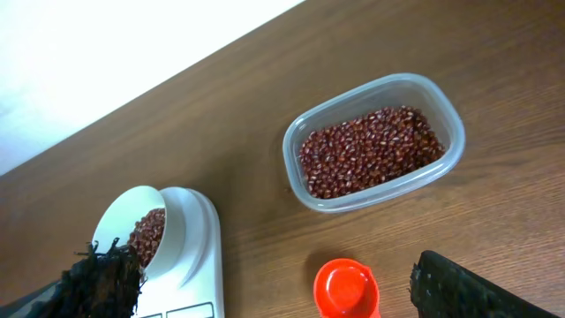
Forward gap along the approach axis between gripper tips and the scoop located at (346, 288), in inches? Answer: 5.1
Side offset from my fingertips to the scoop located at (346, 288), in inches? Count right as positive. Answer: 2.5
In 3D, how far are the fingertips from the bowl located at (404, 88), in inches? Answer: 10.0
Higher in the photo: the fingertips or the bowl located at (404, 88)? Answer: the bowl located at (404, 88)
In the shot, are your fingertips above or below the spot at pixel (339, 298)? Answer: above
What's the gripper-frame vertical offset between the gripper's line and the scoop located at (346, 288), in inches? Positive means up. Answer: -6.3
